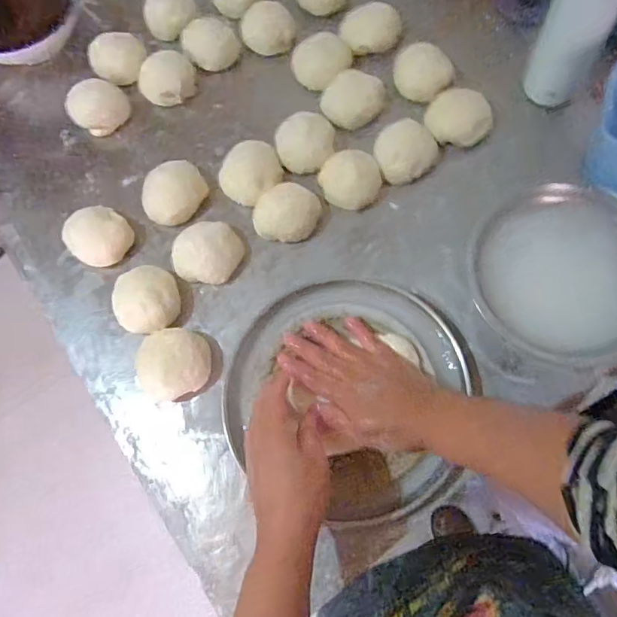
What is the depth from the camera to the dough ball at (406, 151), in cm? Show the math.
Edge pixels: (381, 172), (438, 143)
Actual span parallel to the image plane ≈ 7.3 cm
Span in pixels = √((438 − 381)² + (172 − 143)²) = 64 px
Focal length ≈ 480 px
Depth = focal length × actual span / span in pixels = 480 × 7.3 / 64 = 54.8 cm
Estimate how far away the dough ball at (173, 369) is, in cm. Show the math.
Edge pixels: (134, 364), (212, 364)
Actual span parallel to the image plane ≈ 7.8 cm
Span in pixels = 212 − 134 = 78 px
Depth = focal length × actual span / span in pixels = 480 × 7.8 / 78 = 48.0 cm
